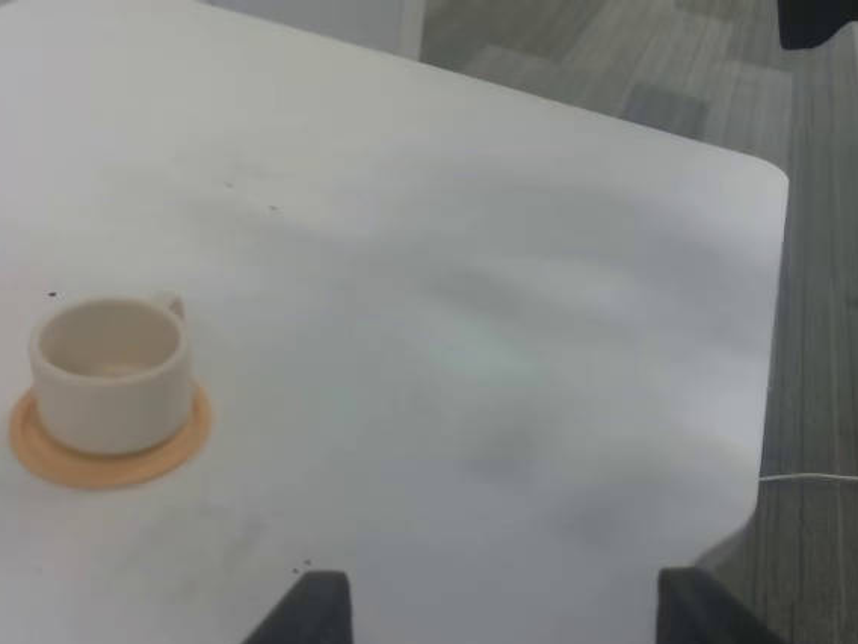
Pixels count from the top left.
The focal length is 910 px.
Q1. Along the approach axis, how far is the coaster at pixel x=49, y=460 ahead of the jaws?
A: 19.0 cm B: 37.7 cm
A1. A: 19.0 cm

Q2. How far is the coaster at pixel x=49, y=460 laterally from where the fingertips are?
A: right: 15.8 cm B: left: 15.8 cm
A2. B: left: 15.8 cm

